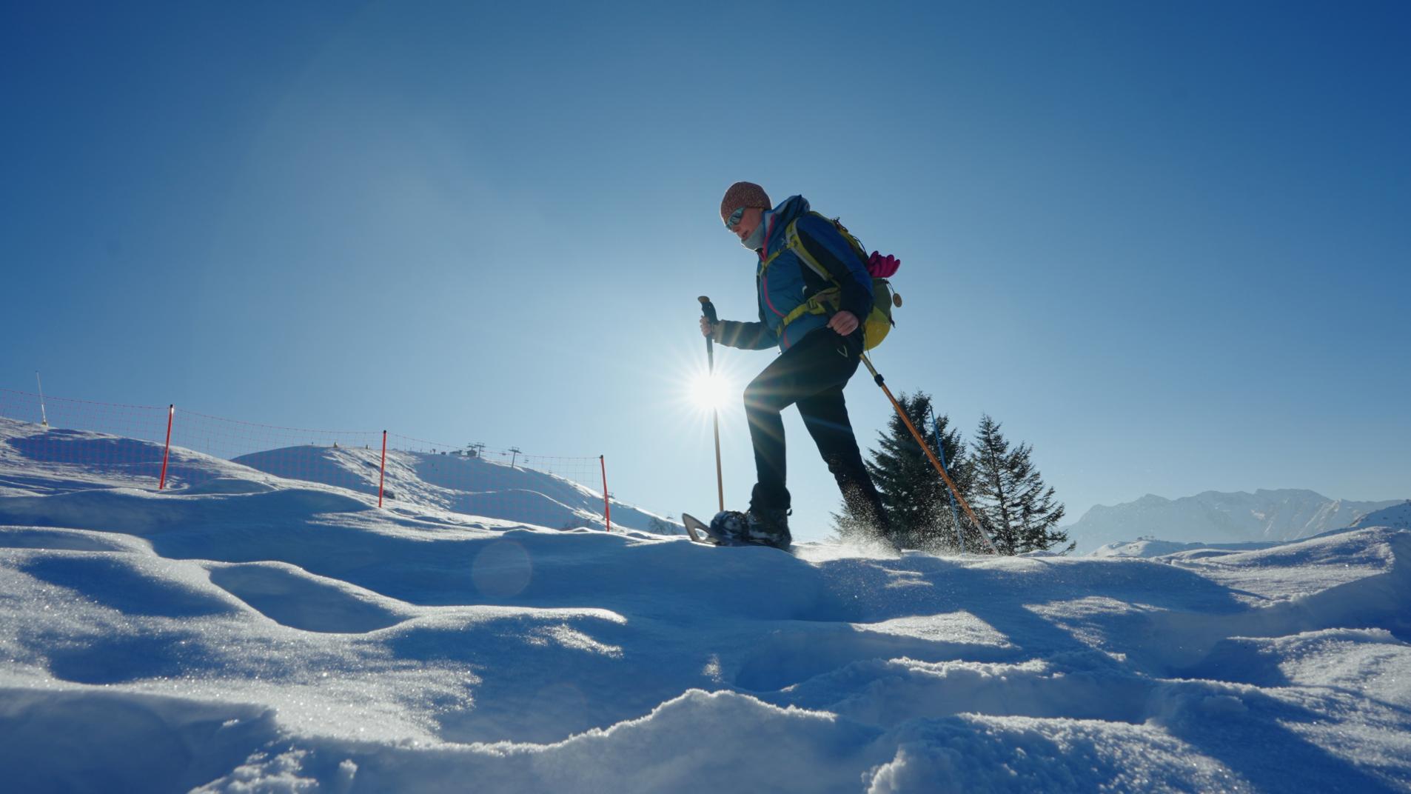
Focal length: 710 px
width of the black pants at column 819, row 412 ... 1.4 ft
the snowshoer at column 799, row 355 end-to-end length ... 5.0 ft
the backpack at column 834, row 292–the snowshoer at column 799, row 355 distance ... 1.0 ft
